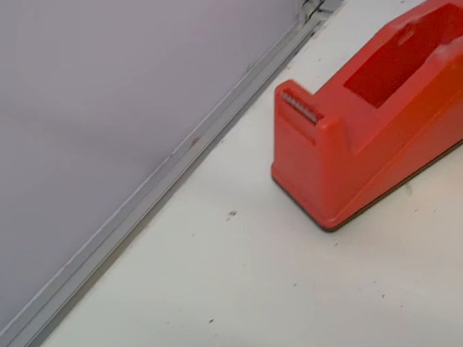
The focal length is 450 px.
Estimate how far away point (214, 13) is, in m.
0.358
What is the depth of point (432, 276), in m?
0.245
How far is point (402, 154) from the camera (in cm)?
26.9
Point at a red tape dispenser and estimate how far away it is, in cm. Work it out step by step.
Position in the image: (412, 97)
Edge pixels: (362, 48), (437, 158)
Apparent size = sqrt((437 - 362)**2 + (158 - 48)**2) = 133 px
Actual size ~ 8.0 cm
Depth = focal length * actual size / apparent size = 450 * 8.0 / 133 = 27.1 cm
